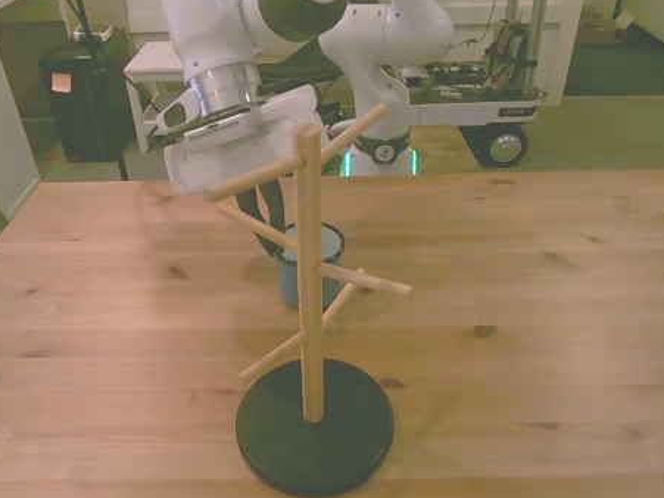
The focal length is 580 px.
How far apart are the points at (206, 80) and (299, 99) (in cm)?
10.6
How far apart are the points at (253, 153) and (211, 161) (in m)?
0.055
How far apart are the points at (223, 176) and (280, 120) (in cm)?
9.8
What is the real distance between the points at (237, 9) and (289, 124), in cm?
15.0
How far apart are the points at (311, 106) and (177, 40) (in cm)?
17.0
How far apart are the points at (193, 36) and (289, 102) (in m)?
0.129
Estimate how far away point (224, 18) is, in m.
0.647
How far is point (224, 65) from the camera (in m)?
0.645
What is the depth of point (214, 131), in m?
0.683
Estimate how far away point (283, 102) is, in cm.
65.4
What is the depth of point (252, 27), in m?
0.670
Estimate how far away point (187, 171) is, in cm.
70.1
